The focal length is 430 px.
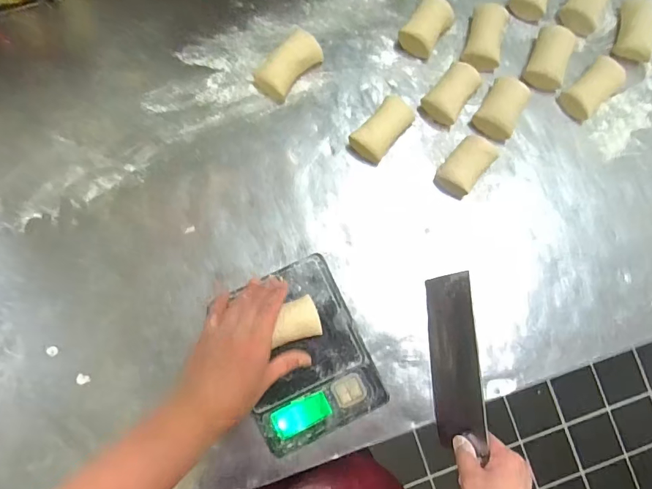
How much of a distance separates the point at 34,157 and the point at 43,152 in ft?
0.040

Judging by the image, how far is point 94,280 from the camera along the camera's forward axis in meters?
0.563

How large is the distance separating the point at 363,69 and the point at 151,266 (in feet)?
1.245

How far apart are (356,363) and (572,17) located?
0.555 metres

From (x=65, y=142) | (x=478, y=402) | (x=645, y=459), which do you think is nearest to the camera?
(x=478, y=402)

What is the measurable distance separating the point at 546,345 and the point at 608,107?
1.125 ft

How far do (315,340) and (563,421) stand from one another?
1047 mm

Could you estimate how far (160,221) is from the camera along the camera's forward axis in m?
0.573

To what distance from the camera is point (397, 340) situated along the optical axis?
0.540 metres

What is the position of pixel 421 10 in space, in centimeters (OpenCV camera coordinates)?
(12.9, -30.9, 58.0)

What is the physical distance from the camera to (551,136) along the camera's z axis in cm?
57.5

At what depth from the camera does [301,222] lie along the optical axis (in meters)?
0.568

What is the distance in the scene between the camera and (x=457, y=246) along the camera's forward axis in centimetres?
55.8

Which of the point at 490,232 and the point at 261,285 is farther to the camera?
the point at 490,232

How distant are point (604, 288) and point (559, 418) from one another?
2.739 ft

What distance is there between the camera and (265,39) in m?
0.615

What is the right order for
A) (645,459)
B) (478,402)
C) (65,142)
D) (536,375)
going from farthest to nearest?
(645,459) → (65,142) → (536,375) → (478,402)

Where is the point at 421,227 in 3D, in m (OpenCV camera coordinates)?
(0.128, -0.022, 0.560)

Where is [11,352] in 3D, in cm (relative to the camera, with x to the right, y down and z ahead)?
(-38.2, 13.5, 56.2)

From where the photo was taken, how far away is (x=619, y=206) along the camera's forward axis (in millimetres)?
554

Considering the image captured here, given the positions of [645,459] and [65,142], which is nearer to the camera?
[65,142]

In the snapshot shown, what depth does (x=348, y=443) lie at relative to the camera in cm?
52.4
